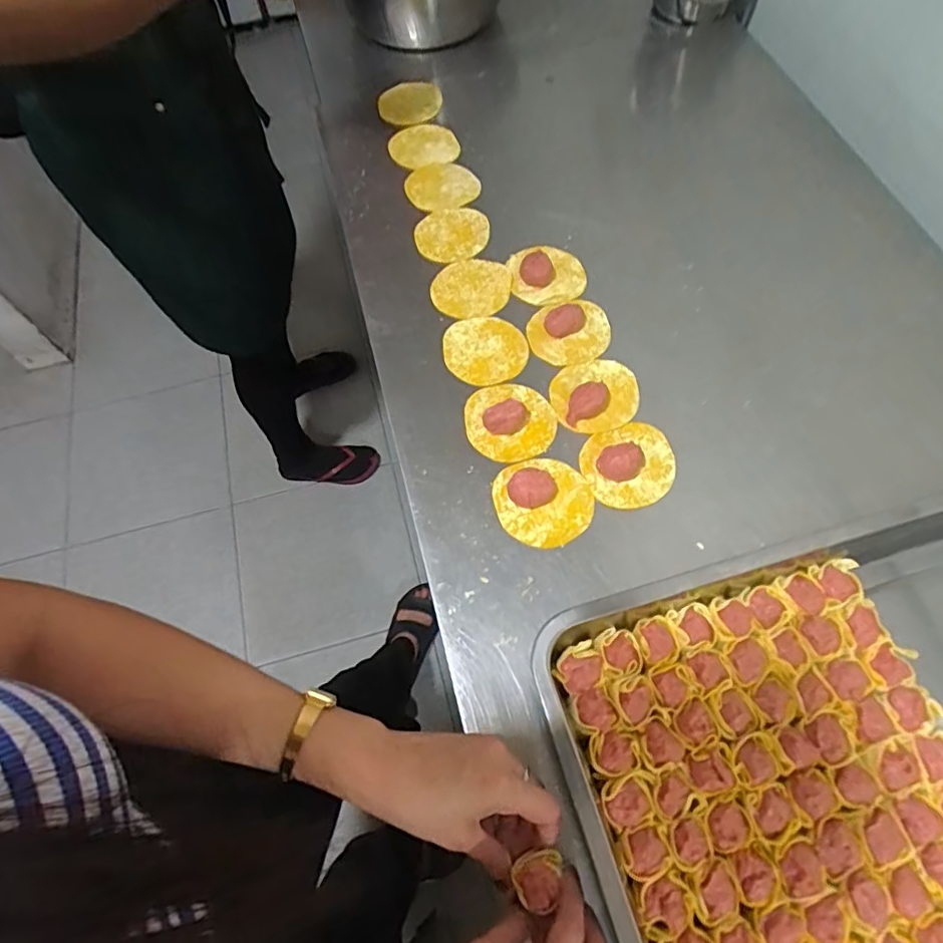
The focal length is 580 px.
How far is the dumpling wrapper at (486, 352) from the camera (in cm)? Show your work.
Endpoints: (442, 351), (529, 351)
Actual span: about 8.8 cm
Span in the image = 529 - 442 = 87 px
Distance = focal length * actual span / span in the image = 580 * 8.8 / 87 = 58.7 cm
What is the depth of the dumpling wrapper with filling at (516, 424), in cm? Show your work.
Endpoints: (464, 423), (557, 423)
Actual span: about 8.7 cm
Span in the image = 557 - 464 = 93 px
Distance = focal length * actual span / span in the image = 580 * 8.7 / 93 = 54.3 cm
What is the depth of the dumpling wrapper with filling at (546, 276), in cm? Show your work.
Endpoints: (510, 277), (587, 277)
Actual span: about 8.2 cm
Span in the image = 587 - 510 = 77 px
Distance = focal length * actual span / span in the image = 580 * 8.2 / 77 = 61.8 cm
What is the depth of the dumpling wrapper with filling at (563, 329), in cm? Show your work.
Endpoints: (526, 334), (611, 334)
Actual span: about 8.6 cm
Span in the image = 611 - 526 = 85 px
Distance = focal length * actual span / span in the image = 580 * 8.6 / 85 = 58.7 cm
